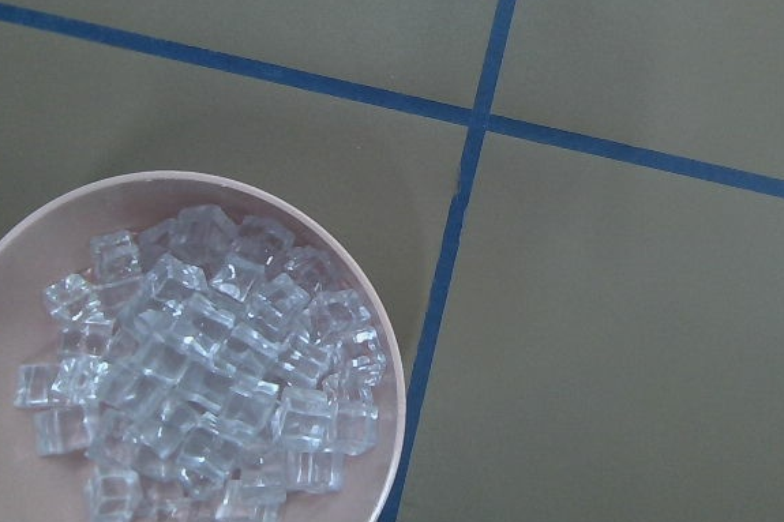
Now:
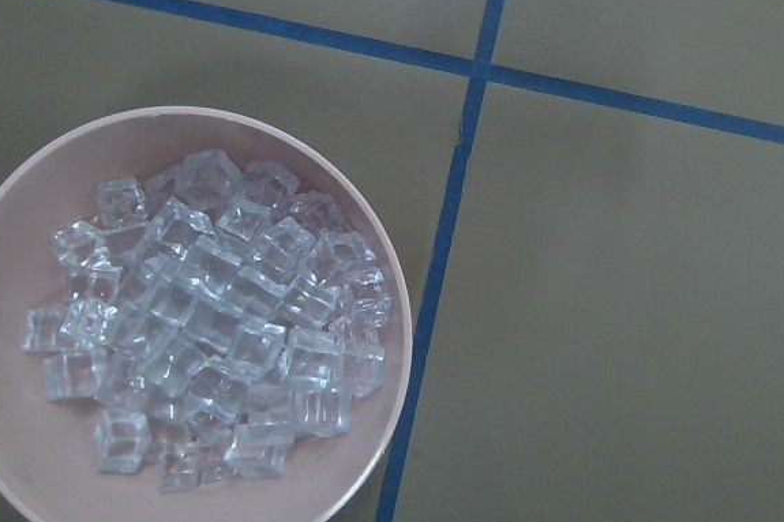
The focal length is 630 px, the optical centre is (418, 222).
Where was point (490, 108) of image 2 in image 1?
[488, 158]
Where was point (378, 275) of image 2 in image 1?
[373, 333]
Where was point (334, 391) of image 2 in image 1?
[327, 451]
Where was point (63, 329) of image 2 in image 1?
[54, 386]
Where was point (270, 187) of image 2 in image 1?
[266, 242]
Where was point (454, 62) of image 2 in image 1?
[453, 111]
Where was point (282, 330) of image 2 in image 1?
[275, 388]
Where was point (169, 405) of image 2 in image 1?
[161, 464]
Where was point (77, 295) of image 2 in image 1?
[69, 350]
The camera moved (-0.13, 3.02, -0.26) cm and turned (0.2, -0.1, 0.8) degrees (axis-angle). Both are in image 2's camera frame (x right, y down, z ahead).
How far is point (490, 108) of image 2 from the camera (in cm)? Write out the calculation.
Match in image 1: (488, 158)
Lens distortion: small
With the camera's turn undone = (488, 158) rotated by (-0.2, 0.1, -0.8) degrees = (488, 159)
Parallax in y = 159 − 108 = 51 px
Pixels from centre = 159 − 222 = -63 px
Depth = (focal length × move down − pixels from centre × move ahead) ÷ parallax = (630 × 3.02 − (-63) × (-0.26)) ÷ 51 = (1902.6 − 16.38) ÷ 51 = 1886.22 ÷ 51 = 37.0 cm
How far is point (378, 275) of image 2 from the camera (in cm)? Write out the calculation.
Match in image 1: (373, 333)
Lens distortion: small
With the camera's turn undone = (373, 333) rotated by (-0.2, 0.1, -0.8) degrees = (376, 336)
Parallax in y = 336 − 275 = 61 px
Pixels from centre = 336 − 222 = 114 px
Depth = (focal length × move down − pixels from centre × move ahead) ÷ parallax = (630 × 3.02 − 114 × (-0.26)) ÷ 61 = (1902.6 − (-29.64)) ÷ 61 = 1932.24 ÷ 61 = 31.7 cm
